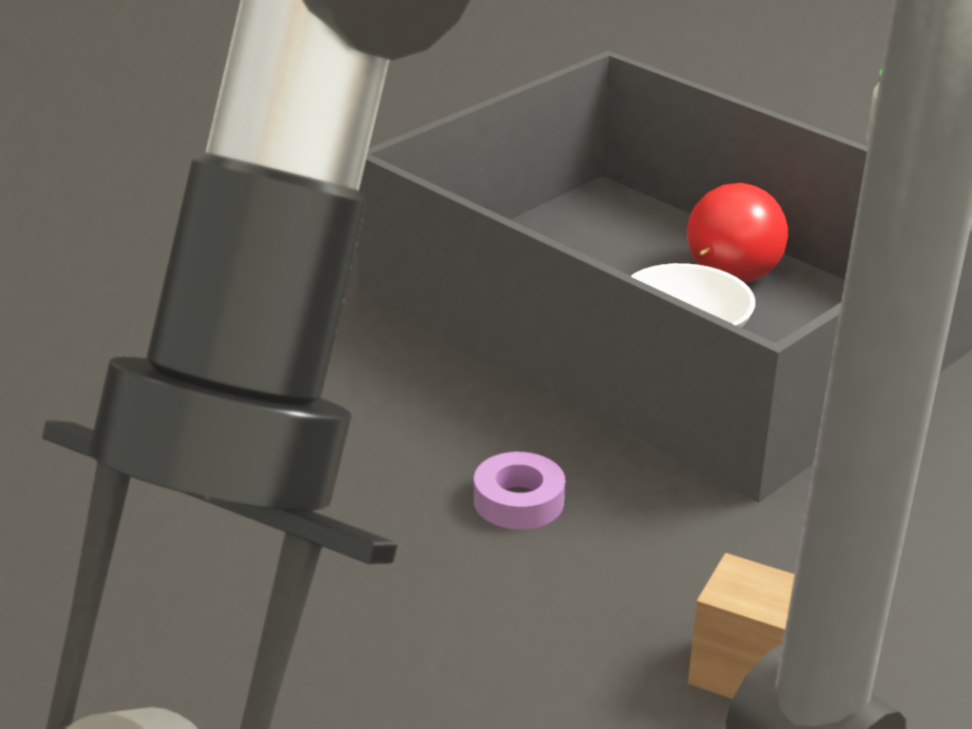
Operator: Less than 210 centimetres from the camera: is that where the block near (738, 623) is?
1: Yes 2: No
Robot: 1: Yes
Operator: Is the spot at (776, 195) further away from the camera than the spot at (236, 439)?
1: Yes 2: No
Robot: 1: Yes
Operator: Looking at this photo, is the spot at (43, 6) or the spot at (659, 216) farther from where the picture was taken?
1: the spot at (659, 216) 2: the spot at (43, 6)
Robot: 2: the spot at (43, 6)
